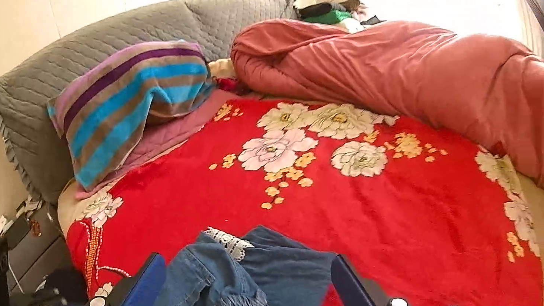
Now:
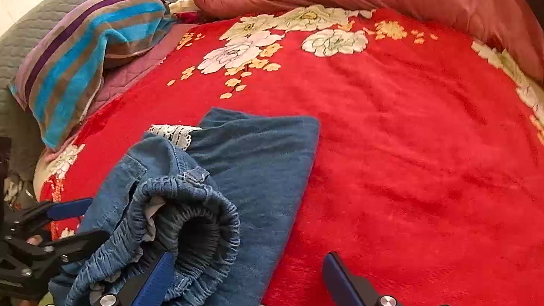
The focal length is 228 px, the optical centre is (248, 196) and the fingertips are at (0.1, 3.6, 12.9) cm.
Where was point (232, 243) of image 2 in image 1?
out of view
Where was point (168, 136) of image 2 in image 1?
[224, 243]
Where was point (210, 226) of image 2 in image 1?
out of view
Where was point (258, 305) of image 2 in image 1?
out of view
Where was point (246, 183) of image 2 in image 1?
[284, 298]
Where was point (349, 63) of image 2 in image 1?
[368, 188]
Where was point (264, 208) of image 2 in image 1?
out of view
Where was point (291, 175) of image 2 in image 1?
[316, 298]
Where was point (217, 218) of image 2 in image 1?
out of view
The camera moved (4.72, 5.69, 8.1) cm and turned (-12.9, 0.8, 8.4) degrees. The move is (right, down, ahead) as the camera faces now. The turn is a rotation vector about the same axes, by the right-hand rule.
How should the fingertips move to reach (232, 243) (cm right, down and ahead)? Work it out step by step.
Match in image 1: out of view, so can't triangulate
Depth ~ 11.6 cm
Right of the camera = (x - centre x) * depth / focal length = (232 - 248) * 11.6 / 228 = -0.8 cm
Down from the camera = (y - centre y) * depth / focal length = (243 - 196) * 11.6 / 228 = 2.4 cm
From the fingertips = (right, down, depth) - fingertips = (-0.8, 2.4, 11.6) - (0.1, 3.6, 12.9) = (-0.9, -1.2, -1.3) cm
Between the fingers? maybe
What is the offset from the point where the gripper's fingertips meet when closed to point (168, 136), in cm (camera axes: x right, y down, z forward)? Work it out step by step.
Match in image 1: (224, 243)
Lens distortion: too large to triangulate
Depth ~ 19.9 cm
Right of the camera ~ -7.5 cm
Down from the camera ~ -5.7 cm
From the fingertips = (right, down, depth) - fingertips = (-7.5, -5.7, 19.9) - (0.1, 3.6, 12.9) = (-7.6, -9.3, 7.0) cm
Between the fingers? no
